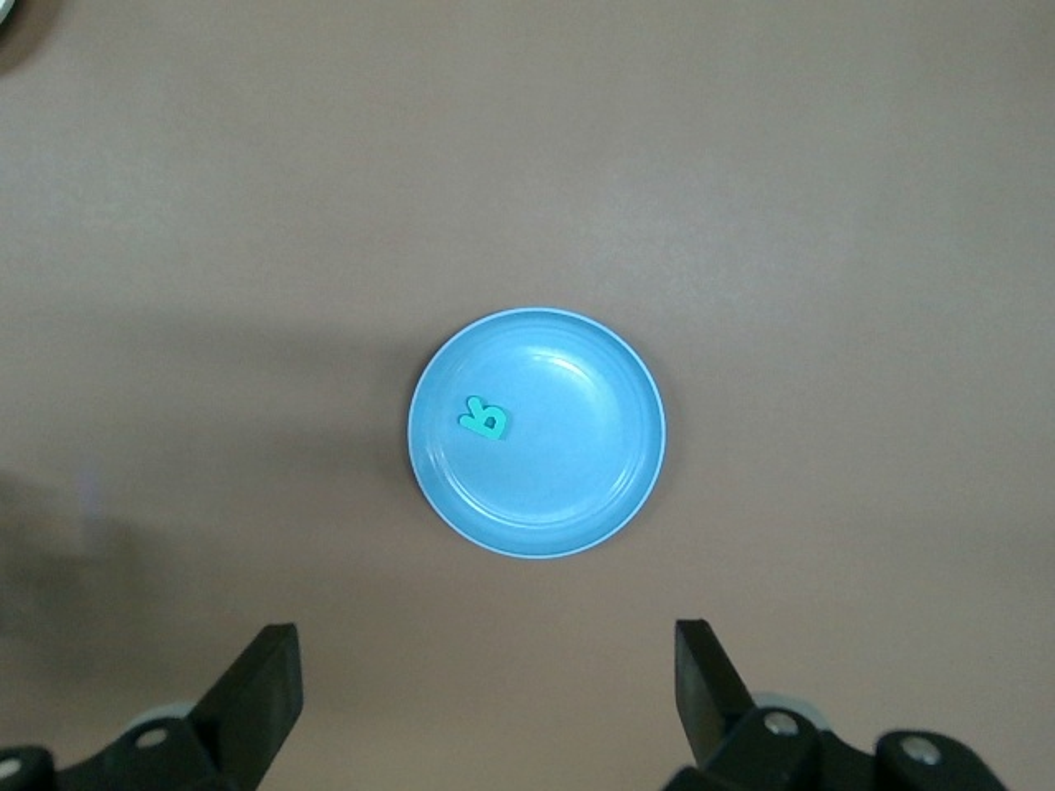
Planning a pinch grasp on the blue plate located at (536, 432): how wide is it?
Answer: 19.7 centimeters
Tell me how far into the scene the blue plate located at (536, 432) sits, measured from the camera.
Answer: 50.7 centimeters
